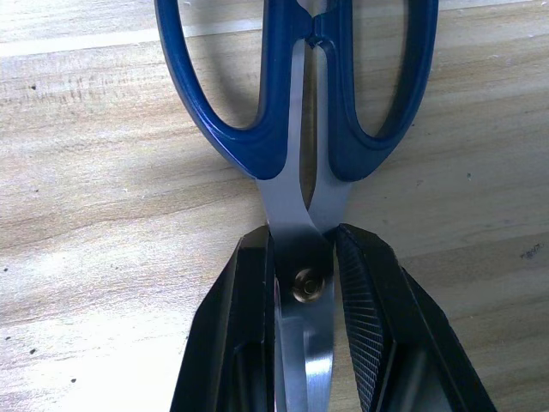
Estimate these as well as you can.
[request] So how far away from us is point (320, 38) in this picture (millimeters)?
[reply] Depth: 91 millimetres.
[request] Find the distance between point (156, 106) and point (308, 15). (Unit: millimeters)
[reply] Somewhere around 53 millimetres.
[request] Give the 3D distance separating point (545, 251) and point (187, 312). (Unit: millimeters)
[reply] My estimate is 127 millimetres.
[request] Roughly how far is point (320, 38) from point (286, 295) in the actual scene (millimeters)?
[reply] They're about 72 millimetres apart.
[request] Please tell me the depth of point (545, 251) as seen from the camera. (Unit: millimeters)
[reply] 120 millimetres, roughly.
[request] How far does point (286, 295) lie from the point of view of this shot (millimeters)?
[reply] Somewhere near 95 millimetres.
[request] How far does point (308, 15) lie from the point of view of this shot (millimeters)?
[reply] I'd say 90 millimetres.
